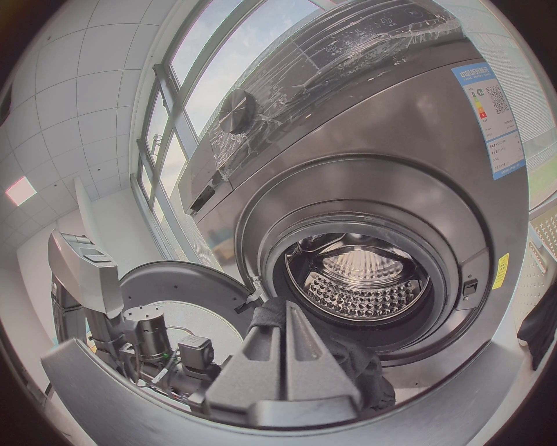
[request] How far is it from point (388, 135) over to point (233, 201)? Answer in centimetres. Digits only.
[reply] 22.8
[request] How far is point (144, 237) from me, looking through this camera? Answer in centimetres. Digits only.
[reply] 267.6
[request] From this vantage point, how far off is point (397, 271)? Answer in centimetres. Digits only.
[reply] 40.2
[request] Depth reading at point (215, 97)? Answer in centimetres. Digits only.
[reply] 93.0
